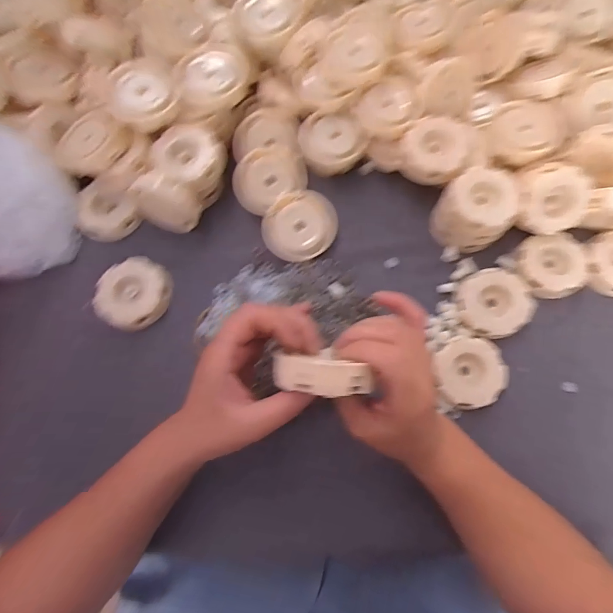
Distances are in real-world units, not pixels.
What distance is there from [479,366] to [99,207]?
423 mm

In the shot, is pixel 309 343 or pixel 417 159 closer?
pixel 309 343

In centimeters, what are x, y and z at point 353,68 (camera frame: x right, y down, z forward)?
(4.8, -24.2, 37.2)

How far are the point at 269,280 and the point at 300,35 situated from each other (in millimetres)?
258

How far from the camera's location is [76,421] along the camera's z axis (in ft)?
1.488

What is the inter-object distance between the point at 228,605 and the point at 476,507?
0.864 ft

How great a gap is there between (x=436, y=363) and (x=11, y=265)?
0.464m

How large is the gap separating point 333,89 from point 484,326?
0.283 metres

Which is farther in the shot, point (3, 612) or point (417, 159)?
point (417, 159)

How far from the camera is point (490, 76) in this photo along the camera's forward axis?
1.323 ft

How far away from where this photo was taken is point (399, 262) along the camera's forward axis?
397 millimetres

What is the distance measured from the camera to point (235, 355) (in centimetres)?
24.1

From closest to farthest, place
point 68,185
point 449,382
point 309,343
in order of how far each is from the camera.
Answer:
1. point 309,343
2. point 449,382
3. point 68,185

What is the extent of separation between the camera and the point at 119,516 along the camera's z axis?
27.5 cm

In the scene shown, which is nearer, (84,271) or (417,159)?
(417,159)

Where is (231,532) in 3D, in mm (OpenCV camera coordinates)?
(-73, 221, 386)

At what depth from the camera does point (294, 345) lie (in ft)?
0.818

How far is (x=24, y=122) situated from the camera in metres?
0.395

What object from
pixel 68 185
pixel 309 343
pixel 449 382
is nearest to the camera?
pixel 309 343

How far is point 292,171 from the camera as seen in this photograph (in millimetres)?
400

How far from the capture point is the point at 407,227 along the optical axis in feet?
1.317

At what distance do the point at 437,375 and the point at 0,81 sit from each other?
51.7 cm

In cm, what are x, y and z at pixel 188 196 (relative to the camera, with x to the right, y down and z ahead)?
(-11.5, -10.9, 37.0)
